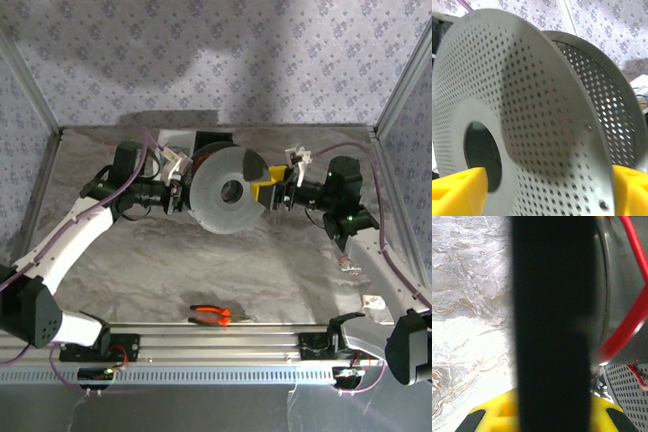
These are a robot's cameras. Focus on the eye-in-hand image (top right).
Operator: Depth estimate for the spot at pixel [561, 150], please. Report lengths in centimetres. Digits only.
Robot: 8.2
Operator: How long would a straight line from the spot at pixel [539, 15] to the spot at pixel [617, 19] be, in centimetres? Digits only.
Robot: 32.0
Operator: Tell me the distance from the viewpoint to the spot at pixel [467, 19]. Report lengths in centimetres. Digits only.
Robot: 11.3
